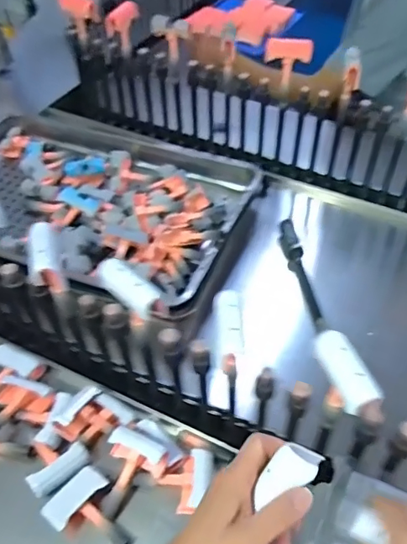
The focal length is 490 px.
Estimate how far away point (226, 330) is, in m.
0.465
